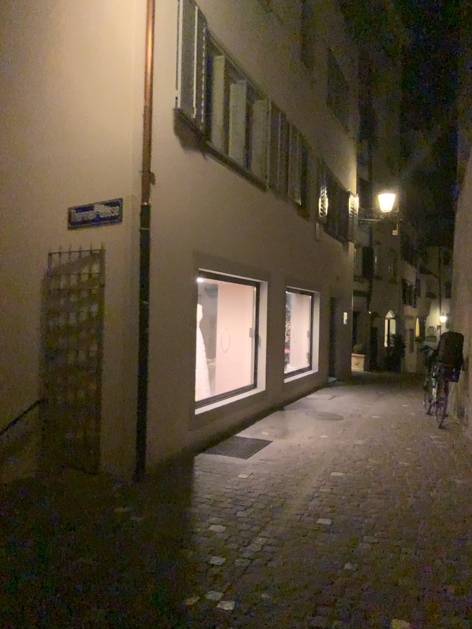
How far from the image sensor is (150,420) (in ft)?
16.2

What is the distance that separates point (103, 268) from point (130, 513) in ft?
6.93

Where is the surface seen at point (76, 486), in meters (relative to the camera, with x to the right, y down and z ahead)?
(-1.35, 1.52, 4.45)

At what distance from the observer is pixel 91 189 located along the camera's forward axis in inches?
187

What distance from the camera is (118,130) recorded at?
4.79 meters

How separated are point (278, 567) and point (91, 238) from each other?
3.13m

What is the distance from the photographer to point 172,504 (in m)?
4.17

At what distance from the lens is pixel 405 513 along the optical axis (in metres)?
3.99

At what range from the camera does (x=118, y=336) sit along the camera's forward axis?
4.74 metres

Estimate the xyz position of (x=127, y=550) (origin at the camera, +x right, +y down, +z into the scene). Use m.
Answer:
(-0.69, 1.55, 3.35)

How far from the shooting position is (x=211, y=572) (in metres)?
3.15

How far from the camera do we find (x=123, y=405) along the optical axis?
15.5 feet

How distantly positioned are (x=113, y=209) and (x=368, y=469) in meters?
3.40

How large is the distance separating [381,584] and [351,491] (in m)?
1.47

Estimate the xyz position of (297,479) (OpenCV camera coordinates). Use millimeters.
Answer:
(567, 1558, 4762)

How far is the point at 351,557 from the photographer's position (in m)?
3.31
